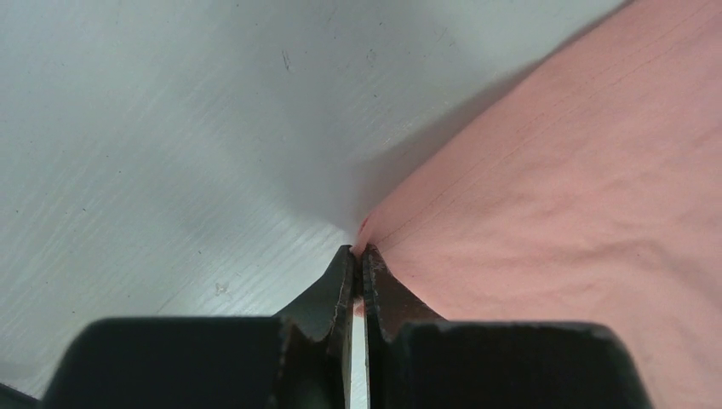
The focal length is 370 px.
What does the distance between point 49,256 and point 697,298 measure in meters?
0.309

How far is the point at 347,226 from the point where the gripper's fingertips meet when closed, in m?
0.017

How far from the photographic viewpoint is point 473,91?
13.8 centimetres

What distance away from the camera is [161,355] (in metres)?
0.032

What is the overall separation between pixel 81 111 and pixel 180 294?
0.087 meters

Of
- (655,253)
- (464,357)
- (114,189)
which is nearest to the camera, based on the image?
(464,357)

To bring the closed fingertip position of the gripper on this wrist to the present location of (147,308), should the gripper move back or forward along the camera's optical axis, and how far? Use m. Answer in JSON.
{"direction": "forward", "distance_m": 0.028}

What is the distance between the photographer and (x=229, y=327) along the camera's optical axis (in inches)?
1.30

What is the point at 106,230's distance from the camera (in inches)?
6.16

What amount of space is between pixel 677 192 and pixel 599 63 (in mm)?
72

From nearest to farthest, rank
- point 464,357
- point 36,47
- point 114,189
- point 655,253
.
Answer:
point 464,357 → point 36,47 → point 114,189 → point 655,253

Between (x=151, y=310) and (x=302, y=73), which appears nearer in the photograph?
(x=302, y=73)

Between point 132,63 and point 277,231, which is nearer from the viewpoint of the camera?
point 132,63

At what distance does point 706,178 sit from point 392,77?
0.143 meters

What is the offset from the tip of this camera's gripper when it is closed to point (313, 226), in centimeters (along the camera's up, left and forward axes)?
(1.2, 1.9, 1.1)

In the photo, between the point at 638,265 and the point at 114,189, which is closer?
the point at 114,189

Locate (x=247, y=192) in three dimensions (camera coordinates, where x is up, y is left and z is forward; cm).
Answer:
(0.7, 4.7, 15.2)

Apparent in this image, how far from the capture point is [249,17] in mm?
123

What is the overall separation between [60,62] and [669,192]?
0.800 ft

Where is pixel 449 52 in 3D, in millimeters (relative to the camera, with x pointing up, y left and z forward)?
(57, -32, 132)

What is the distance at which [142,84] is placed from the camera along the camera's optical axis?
130mm

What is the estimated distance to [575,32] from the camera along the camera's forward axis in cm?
13.2

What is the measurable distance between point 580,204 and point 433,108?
8.0cm

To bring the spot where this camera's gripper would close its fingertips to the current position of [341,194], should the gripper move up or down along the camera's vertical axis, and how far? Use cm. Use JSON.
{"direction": "up", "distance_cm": 2.5}

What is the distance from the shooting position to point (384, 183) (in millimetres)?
153

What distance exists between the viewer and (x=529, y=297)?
0.595 feet

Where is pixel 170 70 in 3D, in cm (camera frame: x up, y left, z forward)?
(4.9, 6.7, 12.9)
